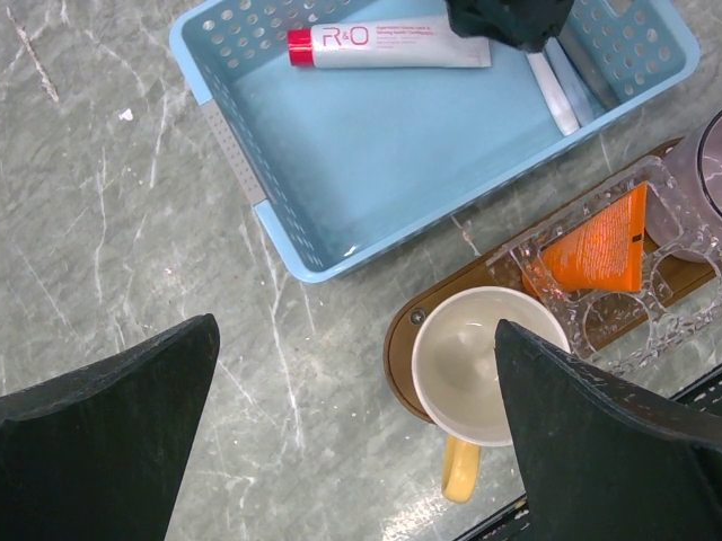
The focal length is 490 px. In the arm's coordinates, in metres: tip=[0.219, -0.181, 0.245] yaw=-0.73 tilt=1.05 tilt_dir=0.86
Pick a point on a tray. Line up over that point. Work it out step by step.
Tray: at (367, 149)
Where the gripper would land: (378, 344)
Offset right in the picture: about -0.010 m
Offset up in the picture: about 0.157 m
Picture right, in the arm's axes = (cos(yaw), sin(yaw)) = (cos(-0.73), sin(-0.73)) = (0.745, -0.667)
Picture up, in the arm's axes = (-sin(yaw), cos(yaw)) = (0.667, 0.745)
Move = offset right * picture right + offset up * picture up = -0.010 * (0.745, -0.667) + 0.157 * (0.667, 0.745) = (0.097, 0.124) m
Goal = tip + move = (0.219, -0.181) + (0.097, 0.124) = (0.316, -0.057) m
Length of the move = sqrt(0.097^2 + 0.124^2) = 0.157 m
Lined up already (within 0.02 m)? 0.157 >= 0.02, so no
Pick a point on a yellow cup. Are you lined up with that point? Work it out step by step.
Yellow cup: at (454, 352)
Where the gripper would land: (378, 344)
Offset right in the picture: about 0.054 m
Offset up in the picture: about -0.005 m
Picture right, in the arm's axes = (cos(yaw), sin(yaw)) = (cos(-0.73), sin(-0.73)) = (0.745, -0.667)
Picture up, in the arm's axes = (-sin(yaw), cos(yaw)) = (0.667, 0.745)
Move = offset right * picture right + offset up * picture up = 0.054 * (0.745, -0.667) + (-0.005) * (0.667, 0.745) = (0.037, -0.040) m
Goal = tip + move = (0.219, -0.181) + (0.037, -0.040) = (0.256, -0.221) m
Length of the move = sqrt(0.037^2 + (-0.040)^2) = 0.054 m
Lined up (within 0.02 m)? 0.054 >= 0.02, so no
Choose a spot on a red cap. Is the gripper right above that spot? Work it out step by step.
Red cap: at (297, 36)
Where the gripper would land: (378, 344)
Offset right in the picture: about -0.065 m
Offset up in the picture: about 0.239 m
Picture right, in the arm's axes = (cos(yaw), sin(yaw)) = (cos(-0.73), sin(-0.73)) = (0.745, -0.667)
Picture up, in the arm's axes = (-sin(yaw), cos(yaw)) = (0.667, 0.745)
Move = offset right * picture right + offset up * picture up = -0.065 * (0.745, -0.667) + 0.239 * (0.667, 0.745) = (0.111, 0.221) m
Goal = tip + move = (0.219, -0.181) + (0.111, 0.221) = (0.330, 0.040) m
Length of the move = sqrt(0.111^2 + 0.221^2) = 0.247 m
Lined up (within 0.02 m)? 0.247 >= 0.02, so no
